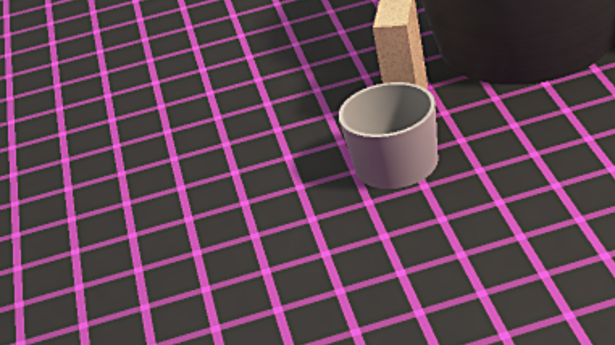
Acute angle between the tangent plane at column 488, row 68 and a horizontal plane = 78 degrees
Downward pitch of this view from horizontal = 34 degrees
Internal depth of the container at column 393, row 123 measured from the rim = 3 cm
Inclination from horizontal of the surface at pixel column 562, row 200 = 0 degrees
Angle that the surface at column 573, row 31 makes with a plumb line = 9 degrees
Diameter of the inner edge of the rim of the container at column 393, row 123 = 4 cm
